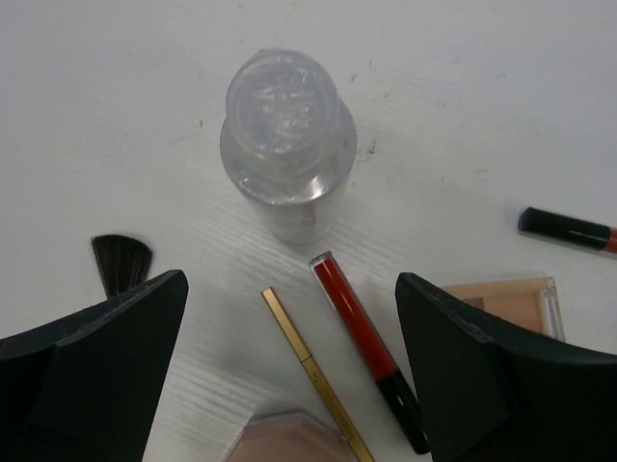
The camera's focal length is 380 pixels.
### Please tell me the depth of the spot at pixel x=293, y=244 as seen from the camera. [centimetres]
19.8

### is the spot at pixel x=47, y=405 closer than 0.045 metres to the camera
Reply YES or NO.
NO

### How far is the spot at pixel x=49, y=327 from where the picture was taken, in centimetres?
8.8

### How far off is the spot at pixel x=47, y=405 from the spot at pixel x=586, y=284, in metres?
0.230

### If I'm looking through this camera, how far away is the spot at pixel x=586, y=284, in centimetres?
19.2

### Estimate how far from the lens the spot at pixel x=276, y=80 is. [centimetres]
8.8

